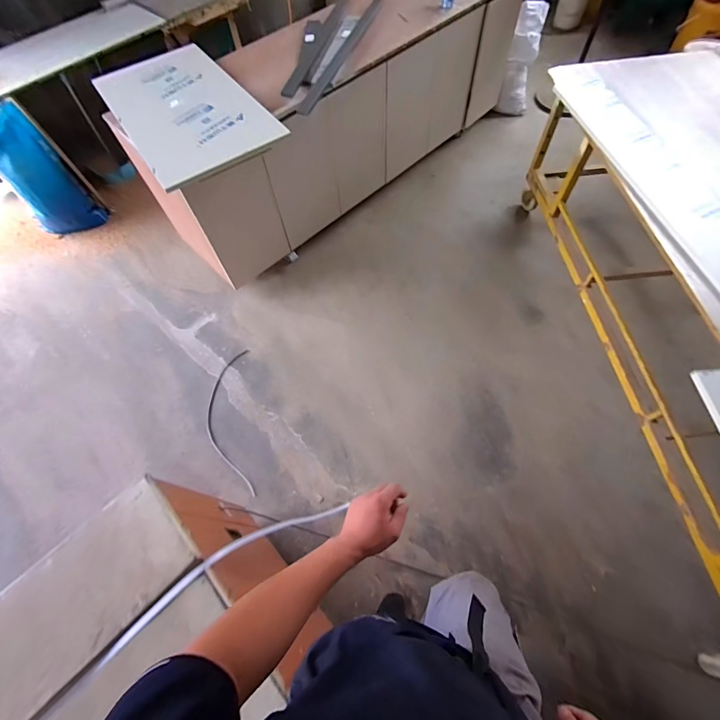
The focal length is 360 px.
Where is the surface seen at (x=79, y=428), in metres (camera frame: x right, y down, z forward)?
(-1.249, 0.305, 1.593)

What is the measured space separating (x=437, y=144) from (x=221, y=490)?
2324 millimetres

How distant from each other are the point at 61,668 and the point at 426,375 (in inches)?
56.29

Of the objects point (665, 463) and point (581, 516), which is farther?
point (581, 516)

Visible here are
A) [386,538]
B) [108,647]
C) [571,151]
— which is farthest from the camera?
[571,151]

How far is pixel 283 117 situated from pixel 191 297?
104.7 centimetres

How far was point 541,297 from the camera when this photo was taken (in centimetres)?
181.5

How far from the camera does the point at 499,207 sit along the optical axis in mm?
2158

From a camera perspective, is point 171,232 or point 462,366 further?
point 171,232

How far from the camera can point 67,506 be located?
1.464m

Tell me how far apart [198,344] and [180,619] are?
1340 millimetres

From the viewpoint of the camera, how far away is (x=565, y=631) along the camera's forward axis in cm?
123.6

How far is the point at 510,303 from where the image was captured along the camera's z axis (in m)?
1.844

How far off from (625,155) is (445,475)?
1.351 m

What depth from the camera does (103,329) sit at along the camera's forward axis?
74.89 inches

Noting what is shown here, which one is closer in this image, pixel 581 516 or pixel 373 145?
pixel 581 516

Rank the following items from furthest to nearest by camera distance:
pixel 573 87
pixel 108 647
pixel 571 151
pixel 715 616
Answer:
pixel 571 151, pixel 573 87, pixel 715 616, pixel 108 647

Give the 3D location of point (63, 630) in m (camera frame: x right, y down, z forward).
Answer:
(-0.600, 0.548, 0.724)

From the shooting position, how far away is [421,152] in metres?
2.201

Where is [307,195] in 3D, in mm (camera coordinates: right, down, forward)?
(-263, -826, 1799)

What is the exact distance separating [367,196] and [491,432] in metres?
1.503

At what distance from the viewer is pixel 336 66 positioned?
1.517 meters

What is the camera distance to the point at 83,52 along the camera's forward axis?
1.758 metres
